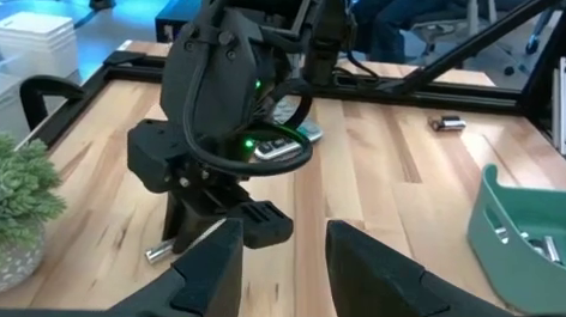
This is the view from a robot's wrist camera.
Operator: how far is point (185, 280) from point (233, 263) in real life
Robot: 16mm.
Operator: Is point (233, 263) less than 40mm from the camera? Reply YES or NO.
Robot: NO.
Operator: camera to point (106, 236) distance pls
Robot: 388mm.
Operator: camera to point (78, 229) distance pls
Robot: 391mm.
Operator: Give the depth of point (440, 113) relative to the camera.
Robot: 692mm.
Operator: Which one's further back, point (458, 147) or point (221, 22)?
Robot: Point (458, 147).
Operator: Using depth, how far is point (221, 22) from point (106, 236)?
Robot: 265mm.
Operator: Under 100mm from the camera, point (185, 280)? Reply YES or NO.
Robot: YES.
